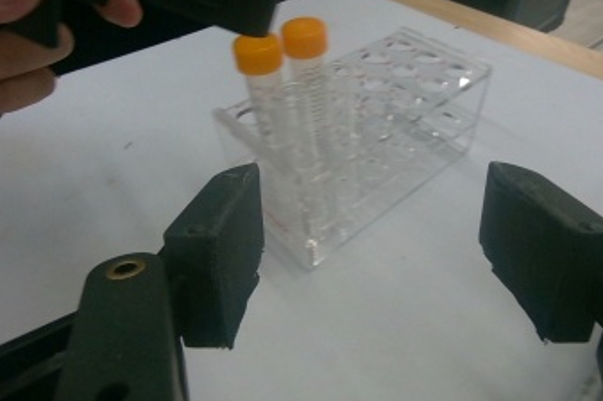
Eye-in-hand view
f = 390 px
<question>Jaw opening for the orange cap seen at 305,29? Report lengths in cm. A rough figure will do. Spell it out.</question>
<answer>two centimetres</answer>
